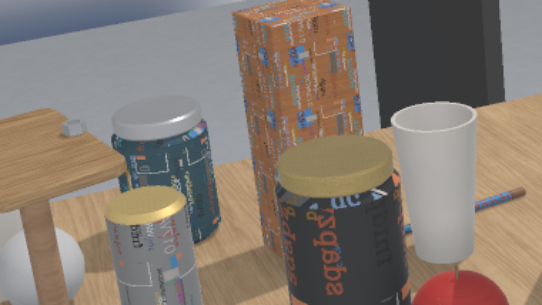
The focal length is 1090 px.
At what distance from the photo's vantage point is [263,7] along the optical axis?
0.86 m

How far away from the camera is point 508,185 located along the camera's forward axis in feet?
3.22

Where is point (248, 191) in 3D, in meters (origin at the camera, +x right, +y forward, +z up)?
(-0.021, 1.043, -0.037)

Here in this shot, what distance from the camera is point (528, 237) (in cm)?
88.5

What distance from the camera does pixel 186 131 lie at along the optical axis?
0.92 m

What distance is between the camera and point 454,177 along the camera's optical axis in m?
0.83

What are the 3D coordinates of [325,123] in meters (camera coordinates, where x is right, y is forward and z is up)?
(0.043, 0.845, 0.023)

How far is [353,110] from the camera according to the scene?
2.801 feet

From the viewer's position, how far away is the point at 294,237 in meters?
0.73

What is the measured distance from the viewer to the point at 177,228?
2.294 feet

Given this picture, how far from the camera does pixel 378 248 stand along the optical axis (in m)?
0.72

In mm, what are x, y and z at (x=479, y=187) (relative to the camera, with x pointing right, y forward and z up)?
(189, 986, -31)
